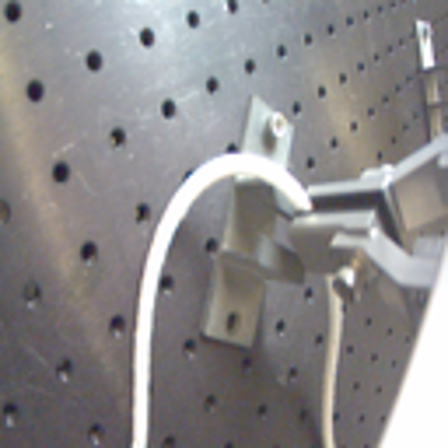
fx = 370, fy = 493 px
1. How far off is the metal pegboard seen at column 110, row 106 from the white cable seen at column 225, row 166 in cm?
4.7
